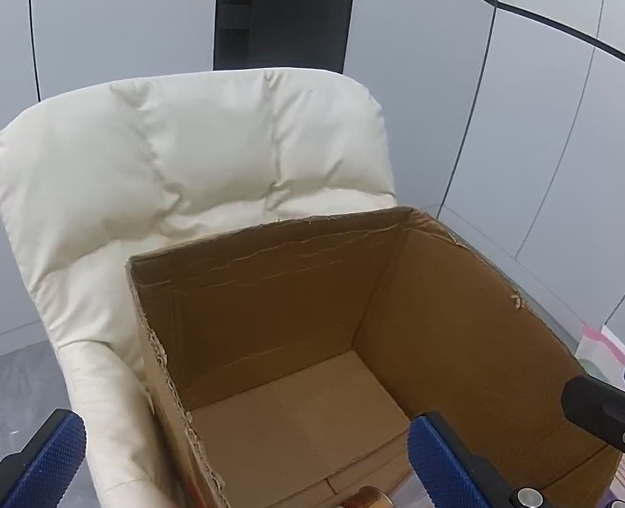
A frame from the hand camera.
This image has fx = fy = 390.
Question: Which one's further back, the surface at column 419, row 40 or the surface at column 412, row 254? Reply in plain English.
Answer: Between the surface at column 419, row 40 and the surface at column 412, row 254, the one lying at greater depth is the surface at column 419, row 40.

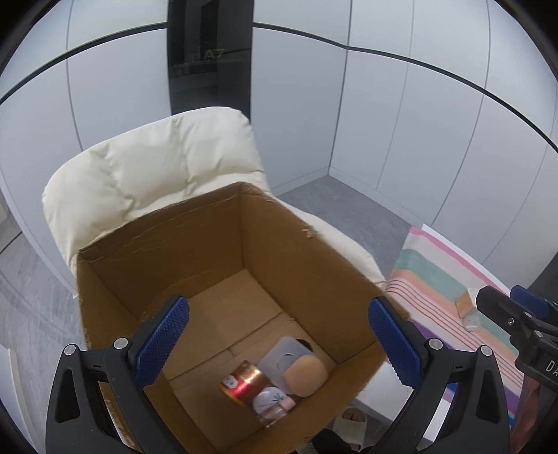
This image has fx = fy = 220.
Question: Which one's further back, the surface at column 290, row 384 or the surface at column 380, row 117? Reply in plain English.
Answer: Between the surface at column 290, row 384 and the surface at column 380, row 117, the one lying at greater depth is the surface at column 380, row 117.

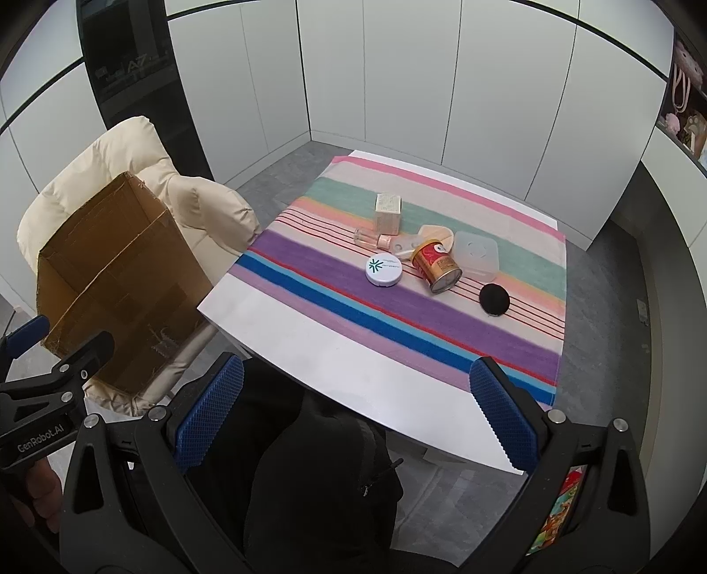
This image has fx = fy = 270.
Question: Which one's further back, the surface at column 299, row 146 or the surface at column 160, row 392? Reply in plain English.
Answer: Between the surface at column 299, row 146 and the surface at column 160, row 392, the one lying at greater depth is the surface at column 299, row 146.

